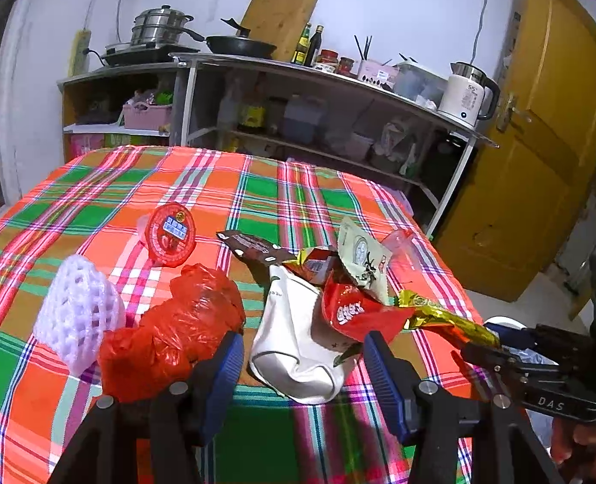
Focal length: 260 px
Would the brown wrapper seen at (249, 241) be farther from the viewpoint than pixel (117, 369)? Yes or no?
yes
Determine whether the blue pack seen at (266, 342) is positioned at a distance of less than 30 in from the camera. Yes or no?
I can't see the blue pack here.
Give a pixel on a red round lid, and its distance along the optical axis in inches.
(169, 233), 7.1 in
Can you see a red snack wrapper? Yes or no?
yes
How much distance separates the camera from the plaid table seen at (266, 181)? Answer in inches.
14.4 in
